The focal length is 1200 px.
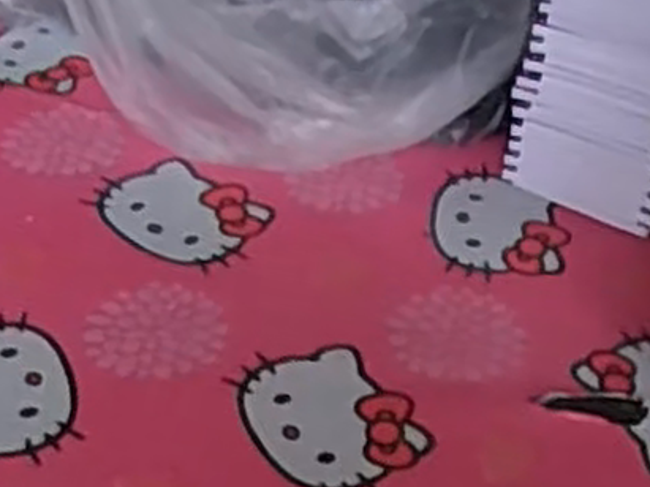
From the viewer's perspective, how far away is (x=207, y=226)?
651 millimetres

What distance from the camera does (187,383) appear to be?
572mm

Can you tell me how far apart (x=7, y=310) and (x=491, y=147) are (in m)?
0.289

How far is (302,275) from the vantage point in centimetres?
62.4

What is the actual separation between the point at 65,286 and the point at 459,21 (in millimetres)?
248

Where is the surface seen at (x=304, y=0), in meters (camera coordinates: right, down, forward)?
(-0.011, -0.132, 0.654)

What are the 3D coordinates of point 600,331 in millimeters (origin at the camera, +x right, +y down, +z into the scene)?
(140, 45, 609)

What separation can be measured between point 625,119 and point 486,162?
10.0 cm

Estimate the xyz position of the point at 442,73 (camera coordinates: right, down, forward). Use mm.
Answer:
(61, -89, 627)

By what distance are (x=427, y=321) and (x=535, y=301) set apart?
0.061 metres

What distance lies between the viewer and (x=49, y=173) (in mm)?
683

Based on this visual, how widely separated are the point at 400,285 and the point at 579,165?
0.125 m

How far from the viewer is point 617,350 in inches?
23.64

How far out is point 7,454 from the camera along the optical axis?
0.537 m

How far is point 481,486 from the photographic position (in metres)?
0.533

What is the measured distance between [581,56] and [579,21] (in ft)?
0.068

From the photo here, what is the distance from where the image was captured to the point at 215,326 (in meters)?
0.599

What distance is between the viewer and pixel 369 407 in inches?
22.19
